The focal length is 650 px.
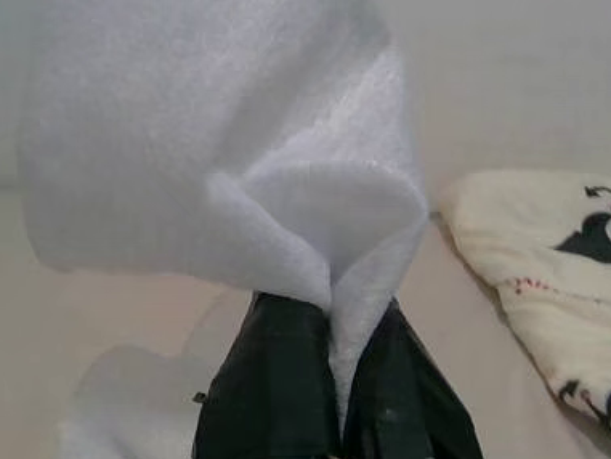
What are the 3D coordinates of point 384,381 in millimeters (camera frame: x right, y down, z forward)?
(8, 16, 72)

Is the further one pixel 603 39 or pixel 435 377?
pixel 603 39

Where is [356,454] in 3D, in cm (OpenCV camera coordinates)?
(0.5, 2.3, 6.9)

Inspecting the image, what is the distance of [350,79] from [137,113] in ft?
0.098

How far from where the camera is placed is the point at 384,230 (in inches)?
3.31

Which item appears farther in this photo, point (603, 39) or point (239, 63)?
point (603, 39)

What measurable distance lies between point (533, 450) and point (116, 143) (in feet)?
2.041

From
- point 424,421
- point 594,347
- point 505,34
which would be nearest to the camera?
point 424,421

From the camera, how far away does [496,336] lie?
753mm

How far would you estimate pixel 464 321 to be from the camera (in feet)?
2.533

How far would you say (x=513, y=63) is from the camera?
888 millimetres

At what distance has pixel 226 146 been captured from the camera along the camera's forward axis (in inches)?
3.24

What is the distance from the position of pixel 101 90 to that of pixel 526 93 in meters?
0.905

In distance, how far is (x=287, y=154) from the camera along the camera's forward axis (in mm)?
85

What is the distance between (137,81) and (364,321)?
0.042 m

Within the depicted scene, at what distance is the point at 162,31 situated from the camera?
0.083 m

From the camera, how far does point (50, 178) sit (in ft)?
0.277

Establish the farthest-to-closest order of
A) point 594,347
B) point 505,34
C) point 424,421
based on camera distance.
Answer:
point 505,34, point 594,347, point 424,421

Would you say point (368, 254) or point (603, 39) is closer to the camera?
point (368, 254)

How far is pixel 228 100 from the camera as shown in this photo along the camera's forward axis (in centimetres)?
8.3

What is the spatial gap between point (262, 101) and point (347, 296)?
0.027 metres

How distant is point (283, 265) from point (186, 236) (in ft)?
0.044

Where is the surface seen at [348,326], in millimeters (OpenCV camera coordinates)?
(5, 11, 78)
